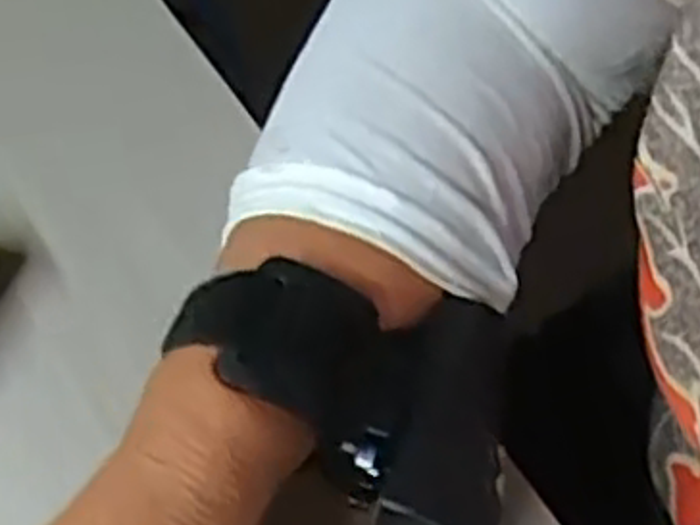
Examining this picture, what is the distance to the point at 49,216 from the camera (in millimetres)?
940

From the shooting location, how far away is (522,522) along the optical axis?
33.4 cm

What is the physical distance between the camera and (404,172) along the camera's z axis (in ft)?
1.073

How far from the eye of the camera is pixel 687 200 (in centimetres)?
29.1

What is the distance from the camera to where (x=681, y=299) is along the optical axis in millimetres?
292

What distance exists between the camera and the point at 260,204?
33.1 cm
